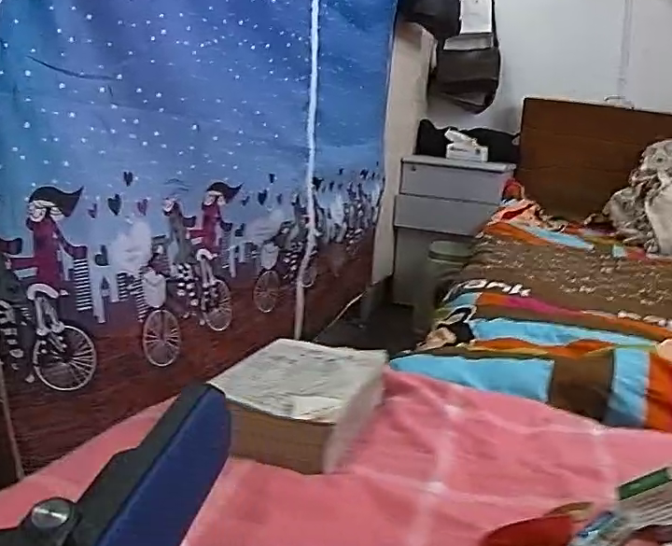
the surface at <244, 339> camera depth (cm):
111
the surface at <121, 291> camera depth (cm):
78
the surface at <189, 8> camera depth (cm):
80
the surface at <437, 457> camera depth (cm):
33
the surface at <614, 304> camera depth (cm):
114
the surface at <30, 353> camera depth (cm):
66
